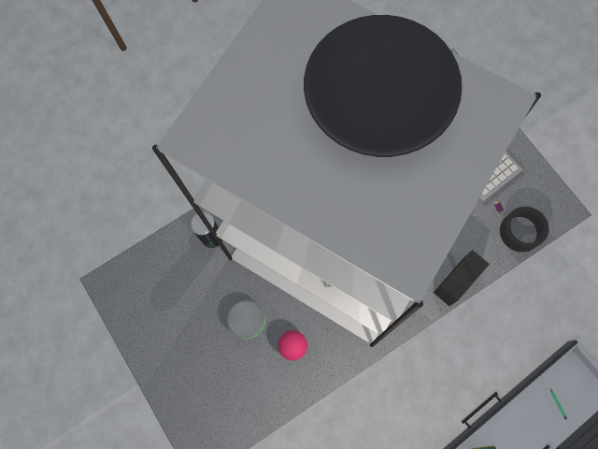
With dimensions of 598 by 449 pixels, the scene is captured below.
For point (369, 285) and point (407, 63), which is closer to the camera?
point (407, 63)

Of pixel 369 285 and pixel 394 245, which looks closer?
pixel 394 245

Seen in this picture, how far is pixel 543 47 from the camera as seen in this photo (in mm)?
2515

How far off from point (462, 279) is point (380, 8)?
1.66 meters

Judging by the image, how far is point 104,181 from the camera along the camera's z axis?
242.1 centimetres

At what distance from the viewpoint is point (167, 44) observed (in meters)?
2.58

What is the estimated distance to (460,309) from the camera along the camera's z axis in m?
2.24

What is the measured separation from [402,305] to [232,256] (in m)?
0.59

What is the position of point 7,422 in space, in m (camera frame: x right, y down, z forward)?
(-1.065, 0.721, 2.184)

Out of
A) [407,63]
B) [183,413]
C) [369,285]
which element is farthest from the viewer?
[183,413]

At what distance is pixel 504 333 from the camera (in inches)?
86.91

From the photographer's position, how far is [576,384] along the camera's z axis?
2140 mm

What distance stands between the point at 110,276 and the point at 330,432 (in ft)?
3.59

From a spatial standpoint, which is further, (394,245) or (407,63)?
(407,63)

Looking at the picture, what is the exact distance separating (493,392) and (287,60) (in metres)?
1.74

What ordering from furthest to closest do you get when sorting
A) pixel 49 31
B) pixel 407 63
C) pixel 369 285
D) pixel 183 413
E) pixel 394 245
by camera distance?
pixel 49 31
pixel 183 413
pixel 369 285
pixel 407 63
pixel 394 245

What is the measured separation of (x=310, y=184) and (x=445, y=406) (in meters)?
1.64

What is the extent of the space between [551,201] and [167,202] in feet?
4.84

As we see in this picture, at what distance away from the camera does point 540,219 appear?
4.538 ft

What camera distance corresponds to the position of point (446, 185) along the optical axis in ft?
2.46

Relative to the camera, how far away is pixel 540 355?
7.158ft

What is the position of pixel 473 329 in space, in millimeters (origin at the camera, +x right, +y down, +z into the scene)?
(645, 389, 2215)

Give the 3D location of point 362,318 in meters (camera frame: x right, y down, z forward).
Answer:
(0.122, 0.181, 1.153)
